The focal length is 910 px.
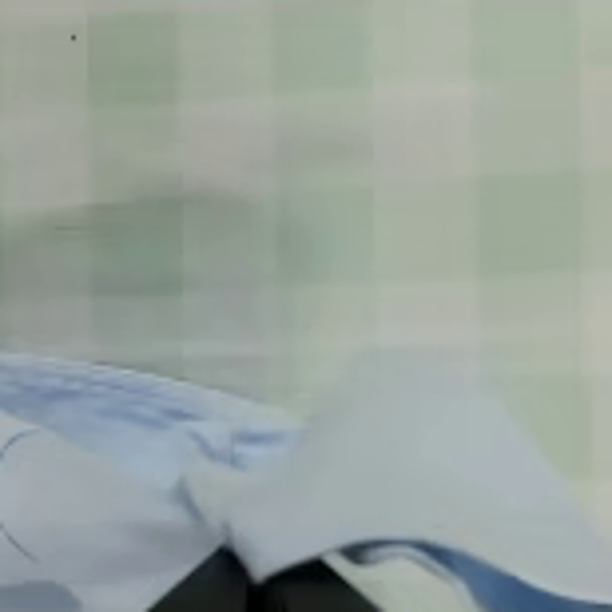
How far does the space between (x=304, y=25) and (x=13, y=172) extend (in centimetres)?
13.3

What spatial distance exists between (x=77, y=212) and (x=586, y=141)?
20.0cm

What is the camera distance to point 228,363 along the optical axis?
36.3cm

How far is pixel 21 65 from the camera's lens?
0.382m

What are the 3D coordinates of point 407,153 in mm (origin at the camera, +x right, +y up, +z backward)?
(39, 59, -359)

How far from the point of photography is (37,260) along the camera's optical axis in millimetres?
375

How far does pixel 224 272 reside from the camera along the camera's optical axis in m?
0.365

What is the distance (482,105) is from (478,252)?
0.056 m

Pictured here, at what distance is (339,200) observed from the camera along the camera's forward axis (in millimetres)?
361

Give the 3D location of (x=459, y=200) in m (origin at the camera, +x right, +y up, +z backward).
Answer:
(0.058, 0.040, -0.356)

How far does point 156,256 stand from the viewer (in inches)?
14.53

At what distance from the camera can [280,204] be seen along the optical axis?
14.34 inches

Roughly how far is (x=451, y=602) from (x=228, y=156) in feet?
0.637

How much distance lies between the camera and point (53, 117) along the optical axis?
379mm

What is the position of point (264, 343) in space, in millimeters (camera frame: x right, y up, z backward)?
(-17, -15, -362)

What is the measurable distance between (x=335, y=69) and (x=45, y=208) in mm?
130

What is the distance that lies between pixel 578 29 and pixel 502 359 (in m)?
0.126

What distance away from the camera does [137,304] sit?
1.209 ft
